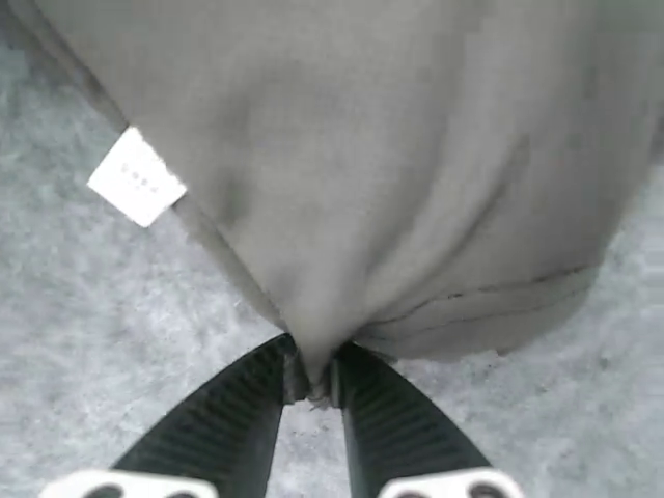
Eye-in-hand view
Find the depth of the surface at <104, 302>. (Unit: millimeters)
127
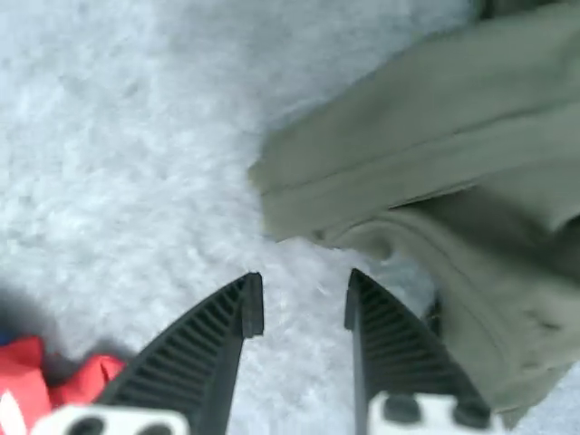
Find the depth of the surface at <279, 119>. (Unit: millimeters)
170
